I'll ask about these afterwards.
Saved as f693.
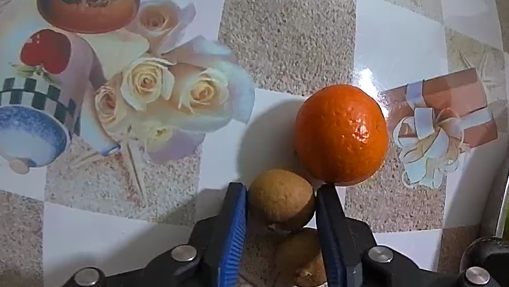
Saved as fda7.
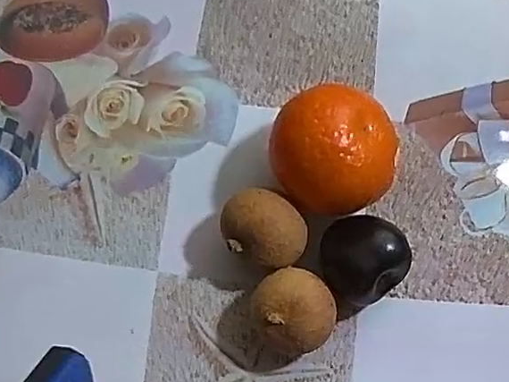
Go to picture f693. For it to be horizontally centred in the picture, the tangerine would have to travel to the left.
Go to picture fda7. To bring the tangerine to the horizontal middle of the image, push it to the left.
